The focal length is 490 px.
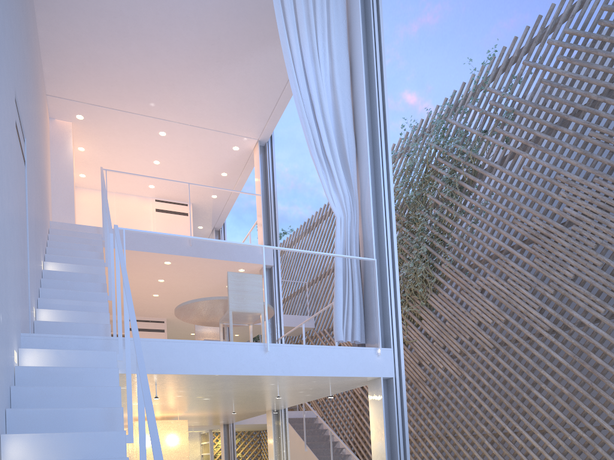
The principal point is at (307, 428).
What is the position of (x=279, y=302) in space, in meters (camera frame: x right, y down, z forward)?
(-0.25, -1.16, 4.56)

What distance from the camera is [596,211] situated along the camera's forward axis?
3.46 metres

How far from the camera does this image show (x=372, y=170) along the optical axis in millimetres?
2886

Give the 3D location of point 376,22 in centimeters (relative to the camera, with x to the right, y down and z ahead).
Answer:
(41, -237, 288)

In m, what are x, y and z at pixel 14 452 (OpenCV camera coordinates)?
(-0.91, 0.08, 1.54)

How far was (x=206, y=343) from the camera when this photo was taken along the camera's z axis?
236 cm

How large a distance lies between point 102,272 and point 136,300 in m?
2.11

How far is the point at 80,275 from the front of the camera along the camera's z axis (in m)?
3.13

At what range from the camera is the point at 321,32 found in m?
2.88

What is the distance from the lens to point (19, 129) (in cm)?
227

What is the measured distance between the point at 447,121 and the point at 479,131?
1.36 feet

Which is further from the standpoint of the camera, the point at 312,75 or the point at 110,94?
the point at 110,94

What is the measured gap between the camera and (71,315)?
269cm

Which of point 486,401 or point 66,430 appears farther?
point 486,401

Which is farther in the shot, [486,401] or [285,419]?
[486,401]

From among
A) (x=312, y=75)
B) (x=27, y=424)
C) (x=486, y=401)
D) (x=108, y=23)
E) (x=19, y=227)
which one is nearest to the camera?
(x=27, y=424)

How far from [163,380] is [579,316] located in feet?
9.76

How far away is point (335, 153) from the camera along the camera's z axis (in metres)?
2.83

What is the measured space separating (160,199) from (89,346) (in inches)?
159

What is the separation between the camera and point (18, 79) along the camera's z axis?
2228 mm

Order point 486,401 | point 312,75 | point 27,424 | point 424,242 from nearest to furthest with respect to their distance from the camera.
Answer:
point 27,424, point 312,75, point 424,242, point 486,401

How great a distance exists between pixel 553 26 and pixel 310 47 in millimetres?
2286

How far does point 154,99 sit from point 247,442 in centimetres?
533
